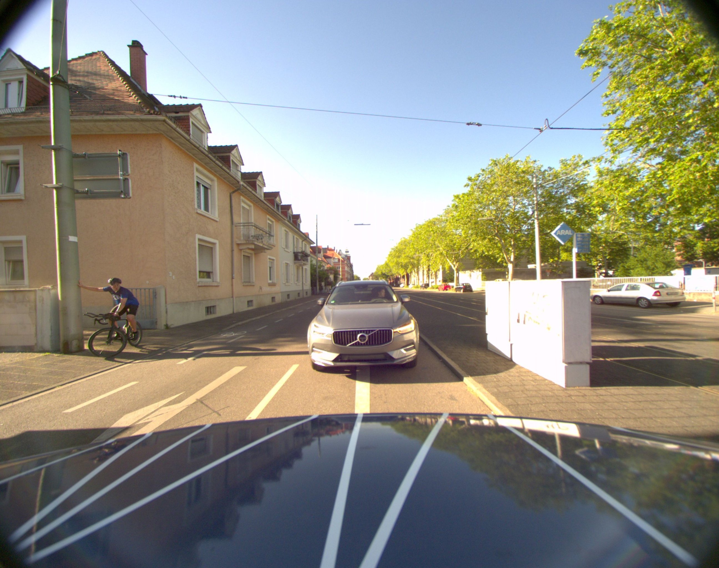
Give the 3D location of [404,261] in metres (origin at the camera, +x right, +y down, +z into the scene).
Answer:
(12.10, -6.98, 70.21)

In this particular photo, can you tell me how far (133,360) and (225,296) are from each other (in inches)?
294

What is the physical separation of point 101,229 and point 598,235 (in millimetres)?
64453

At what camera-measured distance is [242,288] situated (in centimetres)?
1513

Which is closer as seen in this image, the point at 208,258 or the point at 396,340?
the point at 396,340

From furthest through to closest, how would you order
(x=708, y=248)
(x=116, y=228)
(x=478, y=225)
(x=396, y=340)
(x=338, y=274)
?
(x=338, y=274) > (x=708, y=248) > (x=478, y=225) > (x=116, y=228) > (x=396, y=340)

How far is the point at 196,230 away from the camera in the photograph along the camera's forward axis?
437 inches

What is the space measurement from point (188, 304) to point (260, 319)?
10.4 ft

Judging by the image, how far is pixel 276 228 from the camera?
21516 millimetres

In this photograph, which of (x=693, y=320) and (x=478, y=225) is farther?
(x=478, y=225)

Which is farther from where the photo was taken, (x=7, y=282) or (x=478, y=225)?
(x=478, y=225)

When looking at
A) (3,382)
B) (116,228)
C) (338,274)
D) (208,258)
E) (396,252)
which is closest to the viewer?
(3,382)

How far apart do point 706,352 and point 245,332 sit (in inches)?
478

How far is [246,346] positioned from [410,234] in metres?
57.6

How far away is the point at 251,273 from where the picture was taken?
659 inches

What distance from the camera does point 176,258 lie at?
9.89 meters

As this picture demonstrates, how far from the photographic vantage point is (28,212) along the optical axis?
30.2 feet

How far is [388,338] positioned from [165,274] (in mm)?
9533

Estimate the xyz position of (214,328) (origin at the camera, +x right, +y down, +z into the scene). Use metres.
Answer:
(-5.83, 1.68, 10.07)

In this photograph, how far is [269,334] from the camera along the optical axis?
907 centimetres

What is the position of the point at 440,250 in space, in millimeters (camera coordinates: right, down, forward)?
(15410, -7020, 48566)

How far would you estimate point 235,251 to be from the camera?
567 inches

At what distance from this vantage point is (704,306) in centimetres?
1317
